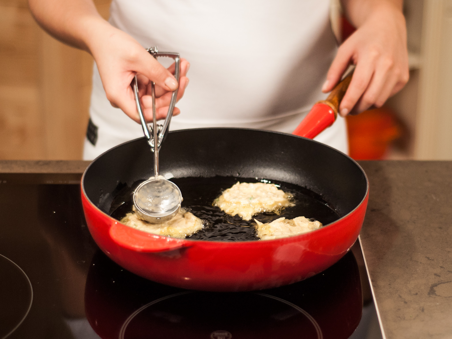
<question>Using depth, how far is the metal ice cream scoop at (157, 186) from the shirt label tag at (91, 132)? Measure in inches. Number only.</question>
<answer>11.7</answer>
<question>Tell me the distance from the viewpoint to the surface at (71, 219). Measure in inches. Number only.</question>
<answer>25.4</answer>
<question>So how far away from us is the surface at (75, 0) in this picture? Measure in inches. Number only.</question>
<answer>29.7</answer>
<question>I'm wondering how far the surface at (166, 272) is from the surface at (194, 230). Measure in inches. Number only.</question>
<answer>4.3</answer>
<question>Give me the depth of the shirt label tag. Measure in inches. Number only.</question>
<answer>35.5</answer>
<question>Report the point-to-point distance between the surface at (75, 0) and the surface at (71, 219). Measure in inches. Number only.</question>
<answer>10.4</answer>
<question>hey which is further back, the surface at (166, 272) or the metal ice cream scoop</question>
<answer>metal ice cream scoop</answer>
